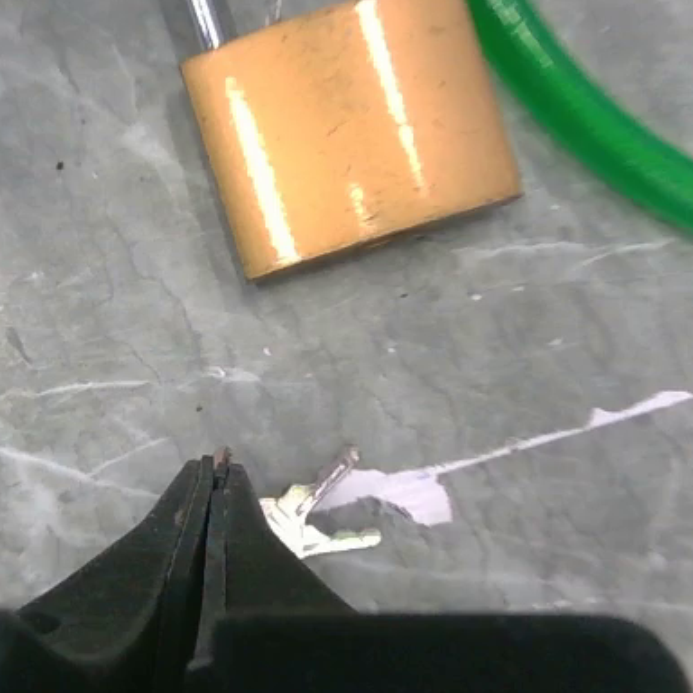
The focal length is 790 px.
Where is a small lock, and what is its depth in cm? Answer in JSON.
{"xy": [343, 98], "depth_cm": 14.7}
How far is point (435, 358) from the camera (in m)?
0.166
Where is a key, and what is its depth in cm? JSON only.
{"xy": [289, 508], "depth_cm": 16.8}
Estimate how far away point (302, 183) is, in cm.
14.8
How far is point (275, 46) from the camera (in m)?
0.147
